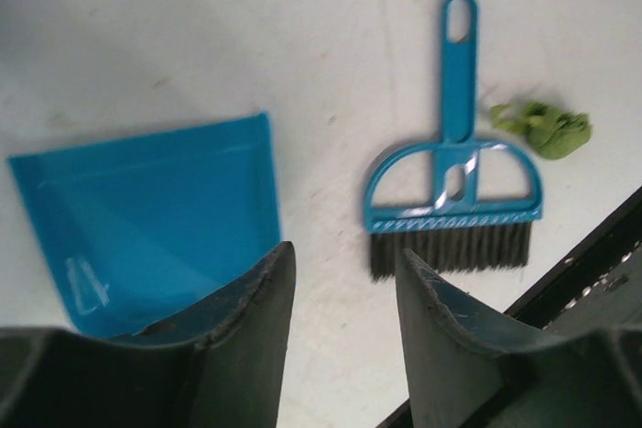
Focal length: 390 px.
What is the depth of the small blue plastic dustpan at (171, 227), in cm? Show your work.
Physical span ≈ 12.1 cm
Edges: (42, 249), (276, 210)
Apparent span = √((276 − 42)² + (249 − 210)²) = 237 px
Depth = focal length × physical span / apparent span = 390 × 12.1 / 237 = 19.9 cm
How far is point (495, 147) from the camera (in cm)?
22.5
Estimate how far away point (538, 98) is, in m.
0.224
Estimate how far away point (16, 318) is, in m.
0.224
